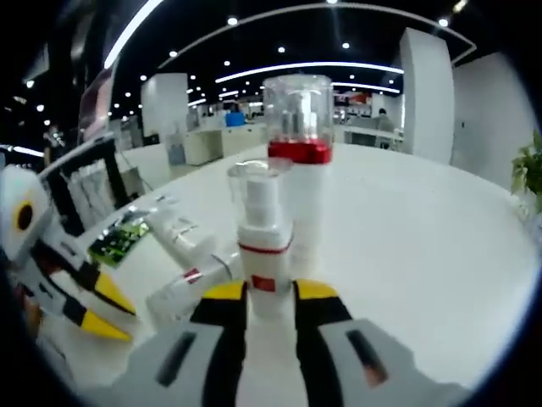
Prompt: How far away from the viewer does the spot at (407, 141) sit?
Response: 1906mm

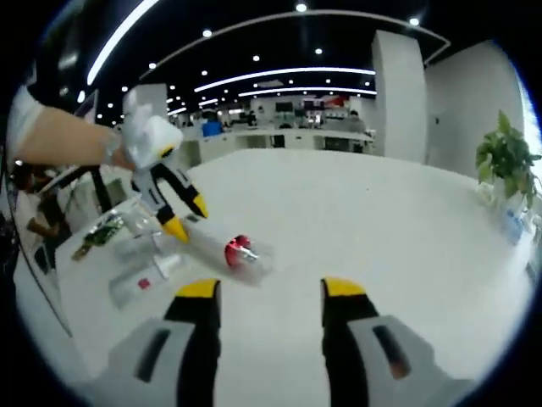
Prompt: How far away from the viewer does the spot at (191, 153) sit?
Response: 3259mm

